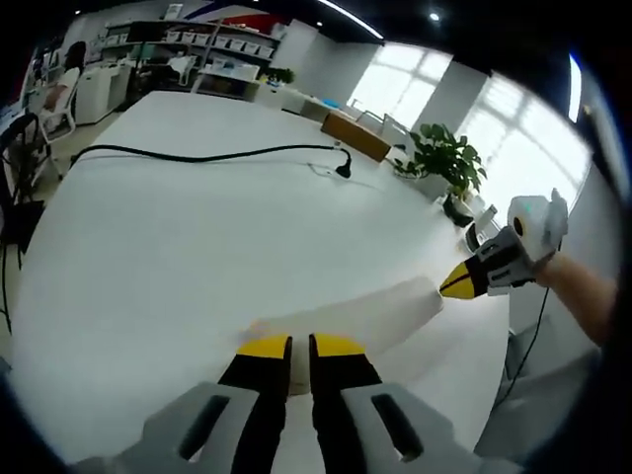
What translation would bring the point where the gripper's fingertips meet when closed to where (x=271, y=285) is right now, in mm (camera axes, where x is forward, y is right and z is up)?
(55, -30, 9)

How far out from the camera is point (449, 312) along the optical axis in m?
0.268

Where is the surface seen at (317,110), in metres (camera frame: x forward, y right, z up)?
(2.842, 0.160, 2.023)

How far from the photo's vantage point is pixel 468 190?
0.757m

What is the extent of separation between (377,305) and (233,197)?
212 millimetres

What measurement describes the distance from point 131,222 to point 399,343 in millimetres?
300

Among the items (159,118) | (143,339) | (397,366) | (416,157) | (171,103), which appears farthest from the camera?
(416,157)

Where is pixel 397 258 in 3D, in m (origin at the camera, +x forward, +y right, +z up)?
(0.307, 0.142, -0.031)

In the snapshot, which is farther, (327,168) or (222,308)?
(327,168)

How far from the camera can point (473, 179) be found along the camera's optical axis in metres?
0.696

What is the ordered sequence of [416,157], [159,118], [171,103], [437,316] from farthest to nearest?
[416,157]
[171,103]
[159,118]
[437,316]

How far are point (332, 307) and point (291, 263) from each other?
0.198 ft

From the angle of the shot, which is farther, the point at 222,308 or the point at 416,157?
the point at 416,157

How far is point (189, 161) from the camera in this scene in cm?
25.4

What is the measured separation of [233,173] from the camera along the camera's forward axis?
0.280 meters

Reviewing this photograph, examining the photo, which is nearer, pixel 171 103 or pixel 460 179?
pixel 171 103

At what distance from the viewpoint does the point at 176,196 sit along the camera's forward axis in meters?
0.200

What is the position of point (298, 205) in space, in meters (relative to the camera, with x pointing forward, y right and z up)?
(0.289, -0.012, 0.045)

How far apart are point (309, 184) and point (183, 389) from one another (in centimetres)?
33.7

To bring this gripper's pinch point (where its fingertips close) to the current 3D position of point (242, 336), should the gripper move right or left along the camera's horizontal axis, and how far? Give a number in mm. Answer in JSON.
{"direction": "left", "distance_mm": 45}

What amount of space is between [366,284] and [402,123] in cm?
317.1

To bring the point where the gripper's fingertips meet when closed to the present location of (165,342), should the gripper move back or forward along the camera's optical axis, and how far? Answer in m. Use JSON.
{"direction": "back", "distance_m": 0.020}

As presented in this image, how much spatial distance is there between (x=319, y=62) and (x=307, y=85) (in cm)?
70.5

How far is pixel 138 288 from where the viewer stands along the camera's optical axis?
0.117 metres

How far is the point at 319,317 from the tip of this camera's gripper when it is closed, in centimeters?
4.2

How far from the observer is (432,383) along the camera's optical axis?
0.159m

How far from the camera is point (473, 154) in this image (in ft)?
2.138
